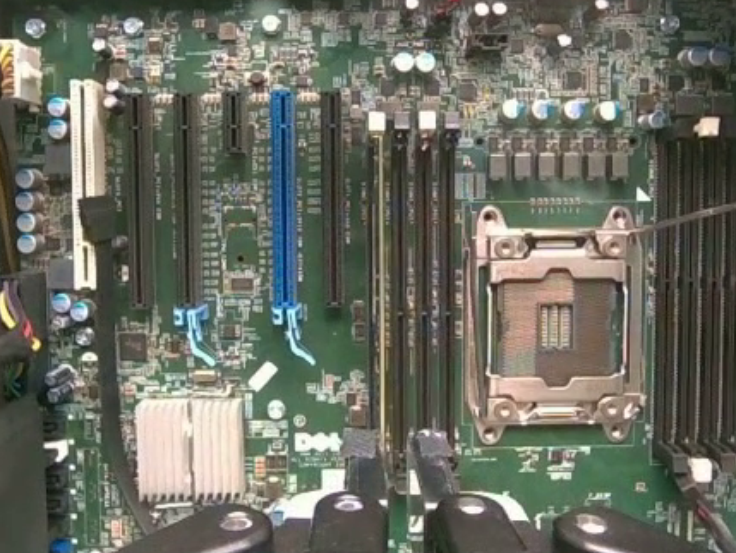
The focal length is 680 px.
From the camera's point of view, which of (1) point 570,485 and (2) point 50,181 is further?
(1) point 570,485

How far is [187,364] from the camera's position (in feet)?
0.964

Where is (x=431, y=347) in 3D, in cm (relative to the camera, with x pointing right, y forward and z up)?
(2.7, 29.4, -3.0)

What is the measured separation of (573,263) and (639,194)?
42 millimetres

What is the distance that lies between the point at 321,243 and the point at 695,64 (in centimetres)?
17.5

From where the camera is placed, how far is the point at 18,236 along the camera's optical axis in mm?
283

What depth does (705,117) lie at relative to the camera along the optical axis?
27.2cm

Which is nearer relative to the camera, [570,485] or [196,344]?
[196,344]

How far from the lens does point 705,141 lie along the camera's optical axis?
287 mm

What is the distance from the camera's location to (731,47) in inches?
11.35

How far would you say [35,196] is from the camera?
278 mm

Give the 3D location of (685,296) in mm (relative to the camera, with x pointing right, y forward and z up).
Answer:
(136, 293, -8)

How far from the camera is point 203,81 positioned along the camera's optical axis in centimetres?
28.1

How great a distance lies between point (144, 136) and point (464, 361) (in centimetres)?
16.6

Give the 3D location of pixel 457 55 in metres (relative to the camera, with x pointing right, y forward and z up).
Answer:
(0.038, 0.284, 0.094)

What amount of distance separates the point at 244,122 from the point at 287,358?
102 mm

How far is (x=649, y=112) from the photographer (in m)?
0.288

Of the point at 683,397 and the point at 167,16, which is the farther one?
the point at 683,397

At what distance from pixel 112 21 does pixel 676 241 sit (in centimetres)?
26.0

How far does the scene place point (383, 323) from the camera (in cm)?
29.1

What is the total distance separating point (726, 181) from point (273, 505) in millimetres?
242
